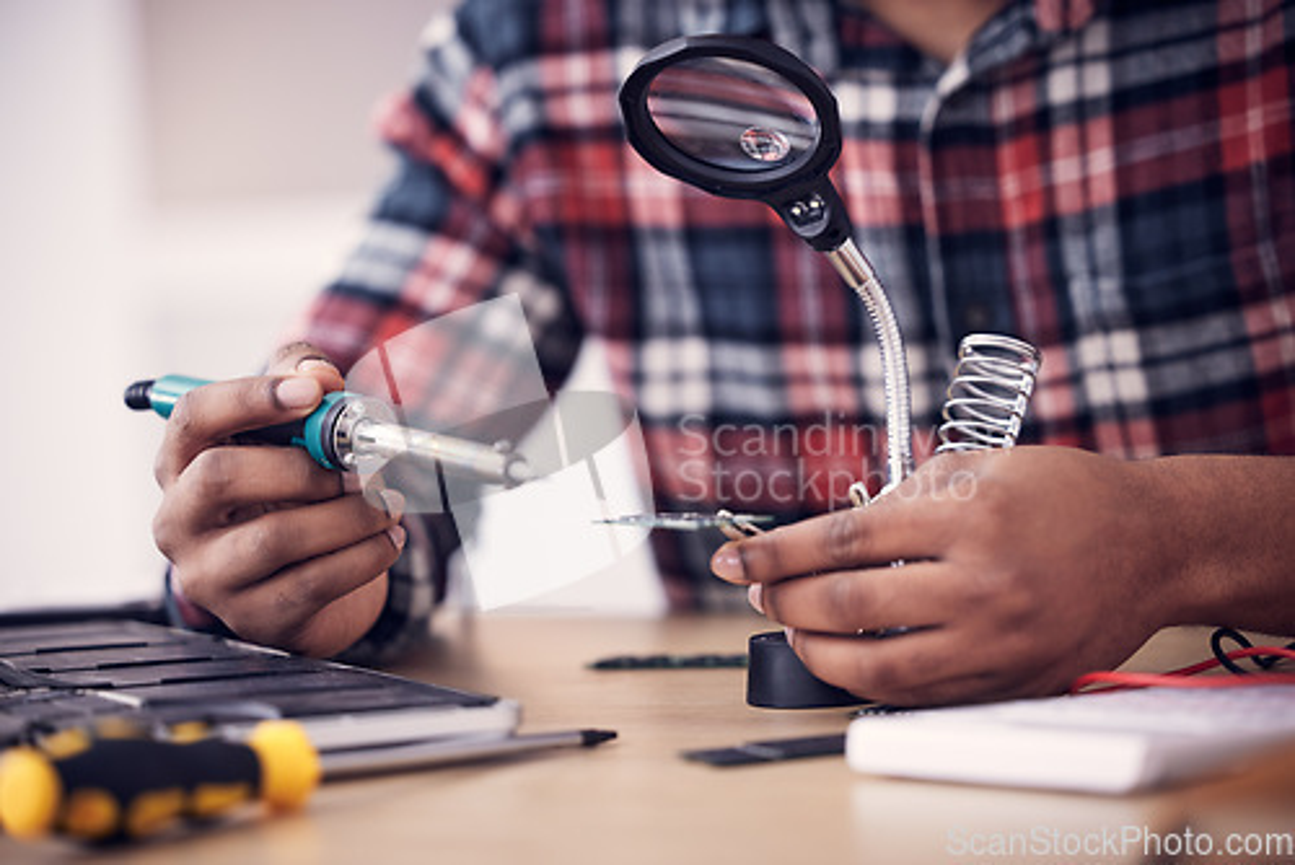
Prompt: How far away does the desk tool @ 786,172 sit from the point where this was shot?
1) 1524 millimetres 2) 336 millimetres 3) 3245 millimetres 4) 715 millimetres
Response: 4)

Prompt: How far apart are the blue soldering iron grip @ 270,436 and point 1122,628 in real space, point to point?
1) 85 millimetres 2) 169 millimetres 3) 667 millimetres 4) 336 millimetres
Response: 4)

Prompt: Estimate the camera's range to the magnifying glass lens @ 734,115.
1) 103 millimetres 2) 737 millimetres 3) 199 millimetres 4) 383 millimetres
Response: 2)

Prompt: Quick one: depth of the blue soldering iron grip @ 270,436?
1) 80 millimetres 2) 831 millimetres 3) 380 millimetres 4) 174 millimetres
Response: 2)

Prompt: Tell me the distance from the viewpoint to point 392,459.
1) 3366 millimetres 2) 782 millimetres 3) 1622 millimetres 4) 6983 millimetres
Response: 2)

Prompt: If I'm looking through this camera, how far away is point 558,441?
1) 1079 millimetres 2) 767 millimetres
Response: 2)

Prompt: Estimate the true distance between the desk tool @ 786,172 and the magnifying glass lens @ 734,115.
1) 35 millimetres 2) 151 millimetres 3) 73 millimetres
Response: 1)

